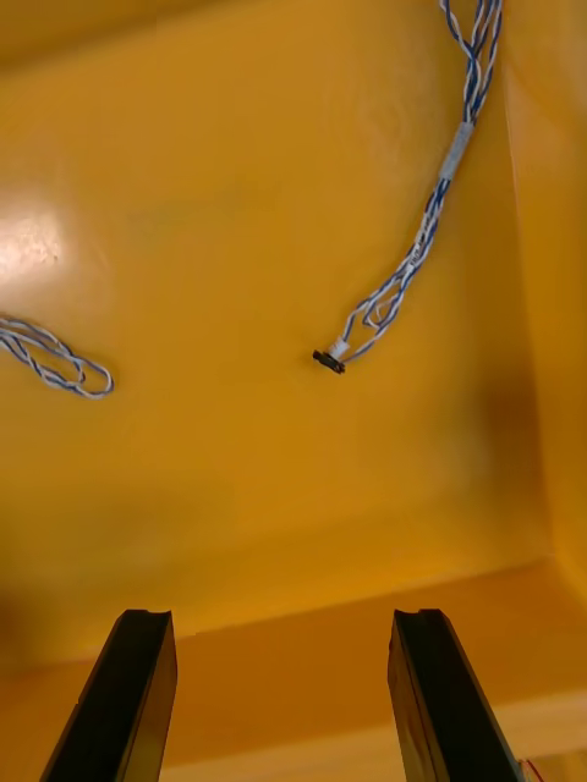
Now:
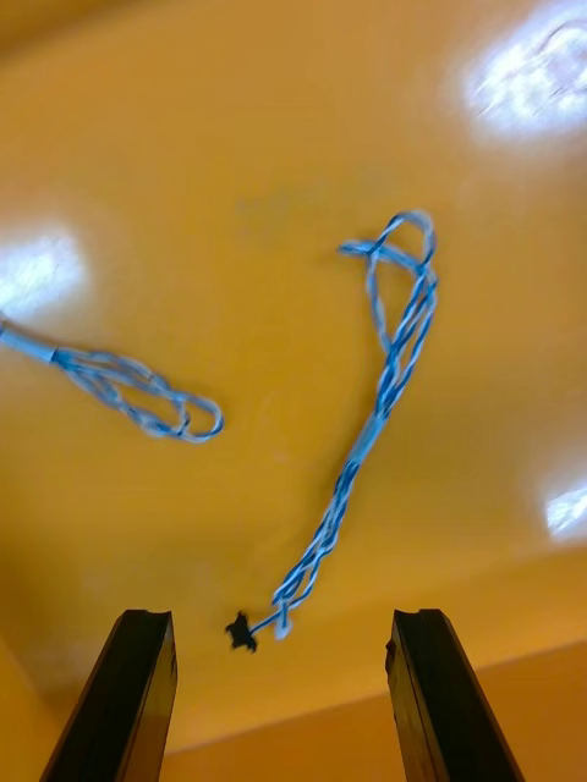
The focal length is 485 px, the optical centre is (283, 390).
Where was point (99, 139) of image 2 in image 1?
[22, 155]
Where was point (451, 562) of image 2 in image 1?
[299, 515]
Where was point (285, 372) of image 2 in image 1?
[163, 348]
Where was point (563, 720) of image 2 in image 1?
[373, 645]
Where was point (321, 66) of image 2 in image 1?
[193, 115]
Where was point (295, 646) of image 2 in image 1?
[171, 577]
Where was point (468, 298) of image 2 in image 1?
[308, 301]
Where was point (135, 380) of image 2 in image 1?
[44, 345]
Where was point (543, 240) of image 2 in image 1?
[366, 260]
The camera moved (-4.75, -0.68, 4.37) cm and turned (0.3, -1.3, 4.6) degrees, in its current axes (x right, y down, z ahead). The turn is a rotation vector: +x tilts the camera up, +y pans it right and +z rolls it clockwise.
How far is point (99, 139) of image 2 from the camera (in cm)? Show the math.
In image 1: (22, 155)
Lens distortion: small
Without the rotation = (22, 155) rotated by (-0.3, 1.3, -4.6) degrees = (19, 182)
Shift in x = 19 - 99 = -80 px
Pixels from centre = 19 - 283 = -264 px
Depth = (focal length * move right - pixels from centre * move ahead) / shift = (485 * (-4.75) - (-264) * 4.37) / (-80) = (-2303.75 - (-1153.68)) / (-80) = -1150.07 / (-80) = 14.4 cm
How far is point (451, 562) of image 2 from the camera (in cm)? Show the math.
In image 1: (299, 515)
Lens distortion: small
Without the rotation = (299, 515) rotated by (-0.3, 1.3, -4.6) degrees = (320, 516)
Shift in x = 320 - 451 = -131 px
Pixels from centre = 320 - 283 = 37 px
Depth = (focal length * move right - pixels from centre * move ahead) / shift = (485 * (-4.75) - 37 * 4.37) / (-131) = (-2303.75 - 161.69) / (-131) = -2465.44 / (-131) = 18.8 cm
